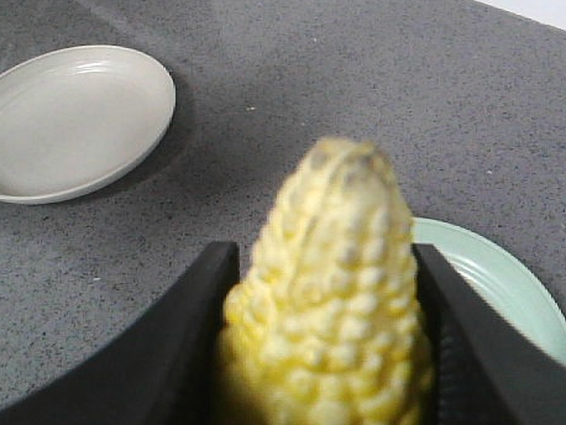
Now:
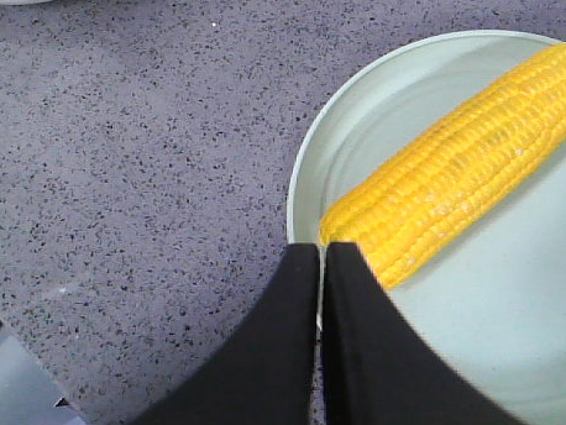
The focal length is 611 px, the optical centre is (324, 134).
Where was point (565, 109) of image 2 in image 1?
hidden
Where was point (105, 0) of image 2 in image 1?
[105, 200]
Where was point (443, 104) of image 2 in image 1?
hidden
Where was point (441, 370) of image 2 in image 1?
on the gripper
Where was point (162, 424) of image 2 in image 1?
on the gripper
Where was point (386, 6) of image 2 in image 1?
hidden
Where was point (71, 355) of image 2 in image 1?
out of view
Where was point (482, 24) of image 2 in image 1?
hidden
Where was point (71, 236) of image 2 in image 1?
hidden
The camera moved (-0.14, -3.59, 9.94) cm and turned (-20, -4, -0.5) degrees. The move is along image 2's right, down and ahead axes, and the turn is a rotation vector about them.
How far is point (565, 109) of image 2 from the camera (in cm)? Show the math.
In image 1: hidden, so can't triangulate
Depth by eye ~ 27.1 cm
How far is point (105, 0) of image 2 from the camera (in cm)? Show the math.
In image 1: (105, 200)
Lens distortion: small
With the camera's turn undone = (105, 200) rotated by (20, 4, 0.5) degrees = (148, -17)
Disparity in x = 148 - 105 = 43 px
Pixels from centre = 148 - 324 = -176 px
Depth = (focal length * move right - pixels from centre * move ahead) / disparity = (611 * (-0.14) - (-176) * 9.94) / 43 = (-85.54 - (-1749.44)) / 43 = 1663.9 / 43 = 38.7 cm
